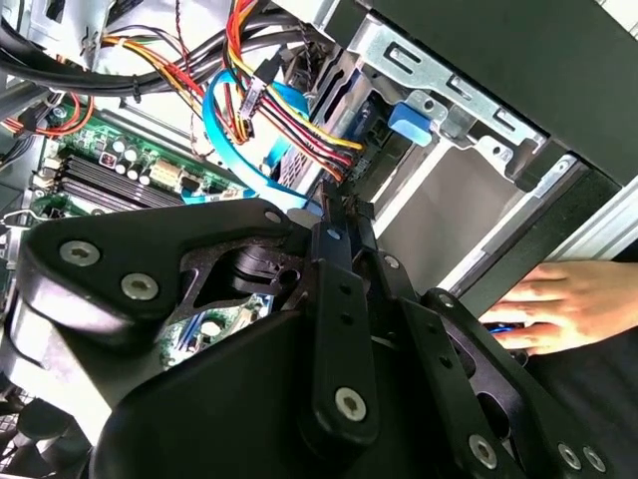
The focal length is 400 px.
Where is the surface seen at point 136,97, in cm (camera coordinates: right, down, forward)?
(-10.8, -8.3, 23.2)

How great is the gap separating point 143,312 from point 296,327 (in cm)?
3.2

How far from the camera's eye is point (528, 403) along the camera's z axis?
8.9 cm

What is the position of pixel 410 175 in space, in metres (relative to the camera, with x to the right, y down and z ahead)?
(0.040, -0.027, 0.171)

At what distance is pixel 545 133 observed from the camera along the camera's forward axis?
0.15 metres

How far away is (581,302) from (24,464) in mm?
510

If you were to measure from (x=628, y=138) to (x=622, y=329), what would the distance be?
0.35 metres

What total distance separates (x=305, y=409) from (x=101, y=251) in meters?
0.05

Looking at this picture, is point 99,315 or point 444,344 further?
point 444,344

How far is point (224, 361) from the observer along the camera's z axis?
0.07 meters

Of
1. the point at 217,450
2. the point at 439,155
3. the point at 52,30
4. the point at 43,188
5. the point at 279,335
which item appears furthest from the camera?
the point at 43,188

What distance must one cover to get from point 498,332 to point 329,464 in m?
0.42

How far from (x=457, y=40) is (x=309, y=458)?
0.12 m

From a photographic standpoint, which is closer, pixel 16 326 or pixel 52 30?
pixel 16 326

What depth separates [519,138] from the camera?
0.15 meters

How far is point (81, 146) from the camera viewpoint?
0.957ft

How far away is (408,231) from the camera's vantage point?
0.28m

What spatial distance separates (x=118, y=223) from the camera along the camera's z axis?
80 millimetres

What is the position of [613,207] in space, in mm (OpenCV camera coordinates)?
(285, -29, 376)

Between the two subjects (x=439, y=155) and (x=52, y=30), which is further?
(x=52, y=30)

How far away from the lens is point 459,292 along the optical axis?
186 mm

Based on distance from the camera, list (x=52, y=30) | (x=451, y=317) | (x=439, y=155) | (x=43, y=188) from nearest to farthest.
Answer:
(x=451, y=317)
(x=439, y=155)
(x=52, y=30)
(x=43, y=188)

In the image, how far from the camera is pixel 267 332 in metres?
0.08
